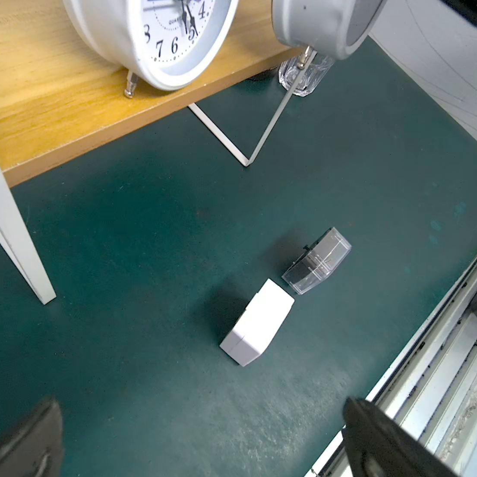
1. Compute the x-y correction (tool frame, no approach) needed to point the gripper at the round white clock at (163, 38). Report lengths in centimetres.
2.2 centimetres left and 11.2 centimetres up, roughly.
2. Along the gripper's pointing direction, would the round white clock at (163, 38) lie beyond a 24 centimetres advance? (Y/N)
N.
